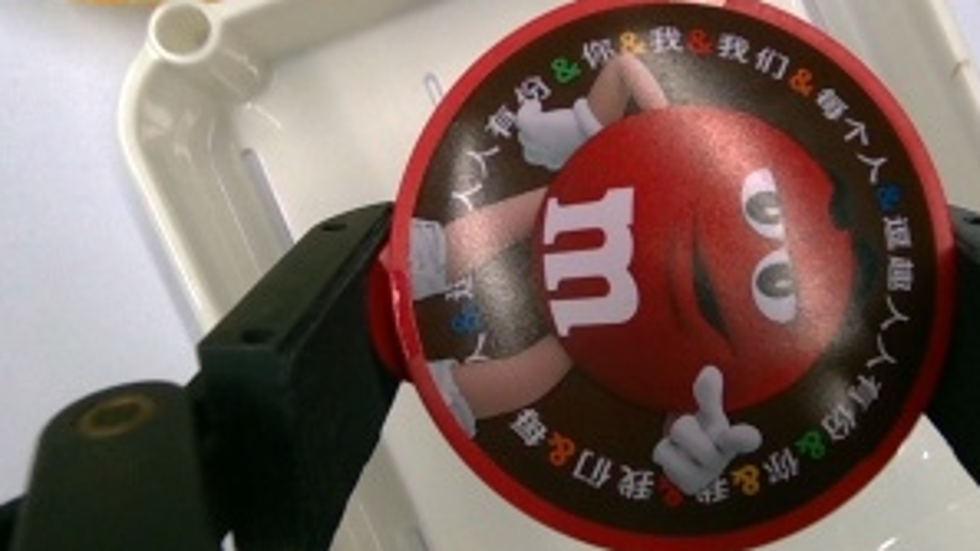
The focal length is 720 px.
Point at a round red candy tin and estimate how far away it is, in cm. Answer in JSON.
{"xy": [671, 255], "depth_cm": 8.2}
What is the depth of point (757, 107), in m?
0.082
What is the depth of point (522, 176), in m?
0.082
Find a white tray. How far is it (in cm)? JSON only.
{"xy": [282, 80], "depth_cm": 20.8}
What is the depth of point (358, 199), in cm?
20.9
